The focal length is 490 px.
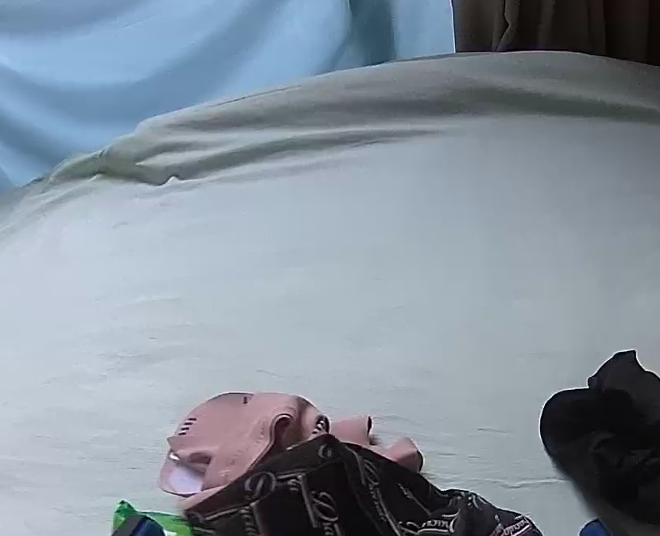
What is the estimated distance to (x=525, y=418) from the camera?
17.9 cm

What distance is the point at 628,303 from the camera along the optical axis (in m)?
0.221

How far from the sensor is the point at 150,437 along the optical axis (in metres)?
0.207

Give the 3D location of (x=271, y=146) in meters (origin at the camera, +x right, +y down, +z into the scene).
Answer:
(-0.056, -0.118, 0.458)

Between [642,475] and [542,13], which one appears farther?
[542,13]

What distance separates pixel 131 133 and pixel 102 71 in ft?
1.261

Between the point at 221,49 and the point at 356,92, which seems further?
the point at 221,49

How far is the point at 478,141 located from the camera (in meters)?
0.408

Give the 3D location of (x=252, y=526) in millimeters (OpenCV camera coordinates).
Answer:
(-19, 59, 101)

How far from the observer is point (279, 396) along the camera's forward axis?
191mm

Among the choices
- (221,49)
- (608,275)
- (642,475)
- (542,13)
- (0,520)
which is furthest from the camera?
(221,49)

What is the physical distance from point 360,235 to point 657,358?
18.9 cm

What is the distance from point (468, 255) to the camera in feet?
0.904

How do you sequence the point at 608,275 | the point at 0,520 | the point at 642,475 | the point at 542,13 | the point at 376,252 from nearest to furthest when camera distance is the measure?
the point at 642,475
the point at 0,520
the point at 608,275
the point at 376,252
the point at 542,13

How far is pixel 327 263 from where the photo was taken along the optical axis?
0.292 metres

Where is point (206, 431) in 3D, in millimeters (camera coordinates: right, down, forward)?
(-50, 64, 184)

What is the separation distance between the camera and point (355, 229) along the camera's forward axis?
317 mm

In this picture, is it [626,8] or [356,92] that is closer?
[356,92]

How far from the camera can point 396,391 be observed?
0.203 metres

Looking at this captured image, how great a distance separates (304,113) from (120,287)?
26.2 cm

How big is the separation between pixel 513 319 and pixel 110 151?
49.2 cm

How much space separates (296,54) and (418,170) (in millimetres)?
534

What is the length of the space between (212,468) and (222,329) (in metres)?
0.103
